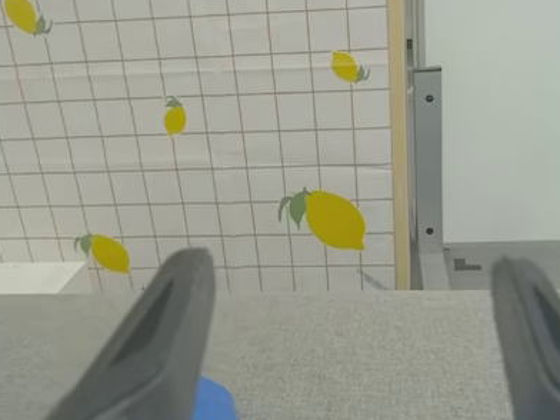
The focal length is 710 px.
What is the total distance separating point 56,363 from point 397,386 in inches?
7.68

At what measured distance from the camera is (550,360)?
0.083 m

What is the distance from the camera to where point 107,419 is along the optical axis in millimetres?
80

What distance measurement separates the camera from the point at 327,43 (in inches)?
34.61

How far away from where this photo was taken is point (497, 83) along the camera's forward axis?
1030 mm

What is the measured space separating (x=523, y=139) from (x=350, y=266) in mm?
335

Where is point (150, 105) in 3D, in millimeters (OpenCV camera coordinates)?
(-169, -140, 951)

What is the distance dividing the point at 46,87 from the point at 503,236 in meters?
0.718

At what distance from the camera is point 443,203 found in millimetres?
1113

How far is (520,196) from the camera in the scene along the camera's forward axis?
1.091 metres

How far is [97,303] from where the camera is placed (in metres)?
0.494

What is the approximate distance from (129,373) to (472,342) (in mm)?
340

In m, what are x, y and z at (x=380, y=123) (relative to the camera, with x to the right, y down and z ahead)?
(0.132, -0.112, 0.908)

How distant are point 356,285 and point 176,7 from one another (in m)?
0.446

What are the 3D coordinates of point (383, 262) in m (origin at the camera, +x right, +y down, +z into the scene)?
(0.147, 0.073, 0.984)

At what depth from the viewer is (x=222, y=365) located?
39.6 centimetres

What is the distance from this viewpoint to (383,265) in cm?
98.6

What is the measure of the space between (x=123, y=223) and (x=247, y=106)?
10.19 inches
